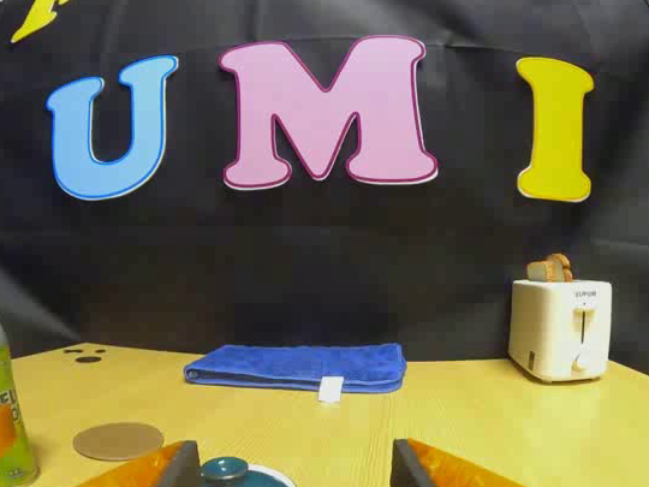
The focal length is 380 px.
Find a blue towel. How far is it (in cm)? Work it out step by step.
Pixel: (236, 366)
Edge pixels: (185, 370), (404, 367)
Size in the image = sqrt((404 - 185)**2 + (370 - 367)**2) = 219 px
True size ~ 35.4 cm
Distance from the camera = focal length * true size / size in the image = 380 * 35.4 / 219 = 61.4 cm
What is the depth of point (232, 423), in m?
0.422
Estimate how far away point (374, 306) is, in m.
0.685
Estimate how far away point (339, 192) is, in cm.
63.9
